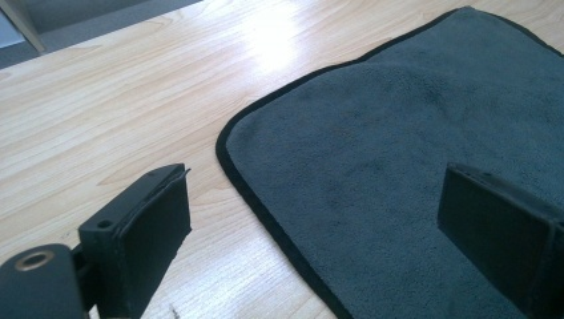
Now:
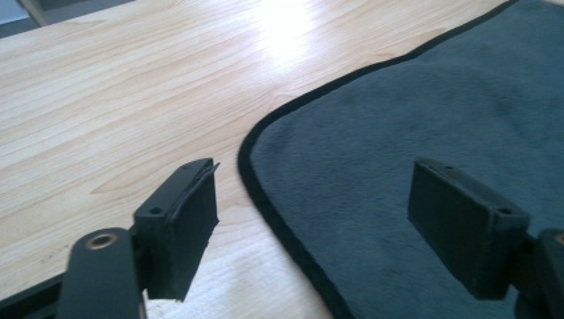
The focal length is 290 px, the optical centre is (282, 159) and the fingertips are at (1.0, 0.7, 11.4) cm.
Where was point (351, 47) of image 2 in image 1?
[311, 57]
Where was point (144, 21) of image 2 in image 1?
[135, 44]
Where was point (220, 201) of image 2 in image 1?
[200, 187]
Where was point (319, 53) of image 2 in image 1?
[284, 64]
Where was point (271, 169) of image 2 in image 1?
[242, 153]
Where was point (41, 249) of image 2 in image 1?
[60, 229]
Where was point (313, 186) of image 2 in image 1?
[276, 164]
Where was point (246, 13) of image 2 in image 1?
[223, 33]
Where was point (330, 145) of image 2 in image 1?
[290, 132]
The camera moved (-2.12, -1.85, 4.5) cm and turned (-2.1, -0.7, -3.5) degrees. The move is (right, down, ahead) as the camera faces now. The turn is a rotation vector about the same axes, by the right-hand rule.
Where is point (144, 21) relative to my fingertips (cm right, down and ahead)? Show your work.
Match in image 1: (135, 44)
Lens distortion: small
With the camera's turn undone = (135, 44) rotated by (2.1, 0.7, 3.5) degrees = (145, 23)
Parallax in y = 23 - 21 = 2 px, too small to triangulate
Estimated depth: about 26.4 cm
Right of the camera: about -12.7 cm
Down from the camera: about -12.7 cm
From the fingertips = (right, down, depth) - fingertips = (-12.7, -12.7, 26.4) - (1.0, 0.7, 11.4) = (-13.7, -13.4, 15.0) cm
Is that point where the fingertips would close? no
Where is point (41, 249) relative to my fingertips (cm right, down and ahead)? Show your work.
Match in image 1: (60, 229)
Lens distortion: small
With the camera's turn undone = (60, 229) rotated by (2.1, 0.7, 3.5) degrees = (64, 204)
Parallax in y = 204 - 249 = -45 px
Pixels from centre = 204 - 159 = 45 px
Depth = (focal length * move down - pixels from centre * move ahead) / parallax = (290 * (-1.85) - 45 * 4.5) / (-45) = (-536.5 - 202.5) / (-45) = -739 / (-45) = 16.4 cm
Right of the camera: about -13.8 cm
Down from the camera: about 5.1 cm
From the fingertips = (right, down, depth) - fingertips = (-13.8, 5.1, 16.4) - (1.0, 0.7, 11.4) = (-14.8, 4.4, 5.0) cm
Is that point where the fingertips would close? no
